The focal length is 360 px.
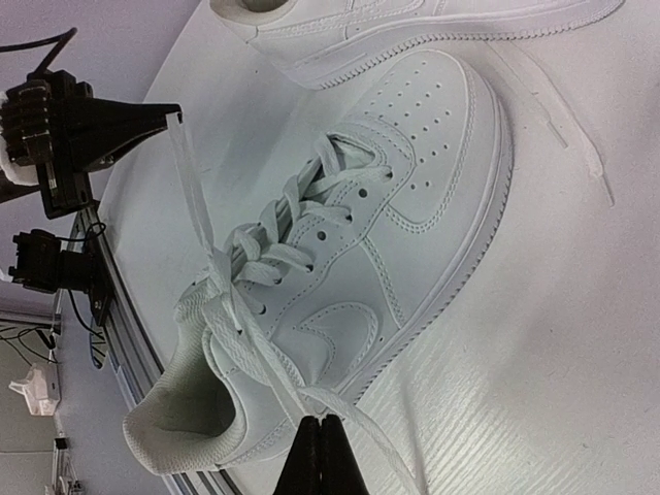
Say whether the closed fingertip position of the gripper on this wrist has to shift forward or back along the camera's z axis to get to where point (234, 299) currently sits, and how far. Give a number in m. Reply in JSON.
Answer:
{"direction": "forward", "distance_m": 0.035}

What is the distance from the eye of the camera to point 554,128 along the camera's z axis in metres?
0.16

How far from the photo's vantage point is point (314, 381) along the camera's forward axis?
0.466 feet

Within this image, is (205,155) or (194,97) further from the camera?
(194,97)

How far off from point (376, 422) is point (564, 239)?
15.1 centimetres

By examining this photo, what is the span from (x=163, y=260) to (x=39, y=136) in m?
0.29

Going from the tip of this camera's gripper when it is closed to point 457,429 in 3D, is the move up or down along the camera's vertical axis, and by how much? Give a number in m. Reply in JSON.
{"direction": "down", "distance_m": 0.049}

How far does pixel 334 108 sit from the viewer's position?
10.50 inches

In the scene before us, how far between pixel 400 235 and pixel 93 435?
0.63 meters

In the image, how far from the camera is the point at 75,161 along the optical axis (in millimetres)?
181

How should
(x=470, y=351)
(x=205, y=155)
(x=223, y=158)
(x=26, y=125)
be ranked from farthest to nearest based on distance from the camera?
1. (x=205, y=155)
2. (x=223, y=158)
3. (x=470, y=351)
4. (x=26, y=125)

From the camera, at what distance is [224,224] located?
0.32 m

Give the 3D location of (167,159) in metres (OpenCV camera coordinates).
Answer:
(-0.208, -0.120, 0.437)

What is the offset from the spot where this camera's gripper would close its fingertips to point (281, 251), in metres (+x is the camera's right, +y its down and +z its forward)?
(-0.019, -0.050, 0.049)

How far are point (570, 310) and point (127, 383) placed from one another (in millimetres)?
459

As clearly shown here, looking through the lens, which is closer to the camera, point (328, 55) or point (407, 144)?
point (407, 144)

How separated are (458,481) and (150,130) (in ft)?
0.94

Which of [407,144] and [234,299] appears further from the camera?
[407,144]

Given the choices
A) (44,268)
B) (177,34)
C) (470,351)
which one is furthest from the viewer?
(177,34)

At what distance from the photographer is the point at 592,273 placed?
0.14m

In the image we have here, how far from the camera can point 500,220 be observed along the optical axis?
6.92 inches

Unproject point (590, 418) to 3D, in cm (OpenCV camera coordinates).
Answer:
(13.3, 8.5, 12.8)

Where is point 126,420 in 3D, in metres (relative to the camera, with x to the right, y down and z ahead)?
(-0.109, 0.096, 0.161)

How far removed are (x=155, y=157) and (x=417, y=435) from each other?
1.563 ft

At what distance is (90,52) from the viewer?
1.527 ft

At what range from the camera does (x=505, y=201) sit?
174mm

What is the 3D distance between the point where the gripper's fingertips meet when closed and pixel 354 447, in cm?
13.6
